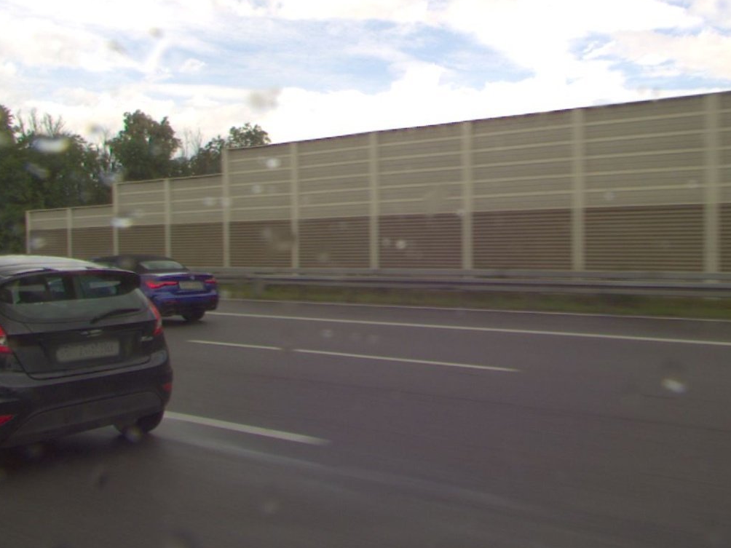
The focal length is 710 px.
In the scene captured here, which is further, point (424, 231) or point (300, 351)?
point (424, 231)

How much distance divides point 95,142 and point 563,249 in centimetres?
6521

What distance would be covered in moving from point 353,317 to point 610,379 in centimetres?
855

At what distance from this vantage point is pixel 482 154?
23.8 meters

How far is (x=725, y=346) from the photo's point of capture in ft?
33.7

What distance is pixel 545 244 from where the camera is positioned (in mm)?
22422

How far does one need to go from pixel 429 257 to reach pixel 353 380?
17217mm

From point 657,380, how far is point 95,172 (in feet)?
241

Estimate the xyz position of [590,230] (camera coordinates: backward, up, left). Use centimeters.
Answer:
(-2144, 128, -698)

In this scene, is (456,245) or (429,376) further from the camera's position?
(456,245)

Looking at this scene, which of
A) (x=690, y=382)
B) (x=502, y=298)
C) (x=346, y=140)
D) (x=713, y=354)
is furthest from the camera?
(x=346, y=140)

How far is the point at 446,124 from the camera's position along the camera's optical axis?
24636 mm

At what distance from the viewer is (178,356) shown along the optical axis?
13.6ft

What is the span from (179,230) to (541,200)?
17.9m

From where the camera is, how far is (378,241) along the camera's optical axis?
26501 mm

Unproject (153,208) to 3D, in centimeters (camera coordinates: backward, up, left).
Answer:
(-3505, 303, 996)

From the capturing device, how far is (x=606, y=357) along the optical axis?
31.4ft

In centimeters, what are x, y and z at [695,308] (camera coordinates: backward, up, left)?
(-1646, -82, -792)

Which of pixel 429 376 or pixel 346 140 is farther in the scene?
pixel 346 140

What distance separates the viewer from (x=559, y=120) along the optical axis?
2208cm

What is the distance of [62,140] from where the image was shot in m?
74.2

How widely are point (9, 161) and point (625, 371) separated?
7630cm

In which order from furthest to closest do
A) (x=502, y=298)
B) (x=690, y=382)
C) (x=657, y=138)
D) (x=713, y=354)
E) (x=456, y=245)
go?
1. (x=456, y=245)
2. (x=502, y=298)
3. (x=657, y=138)
4. (x=713, y=354)
5. (x=690, y=382)
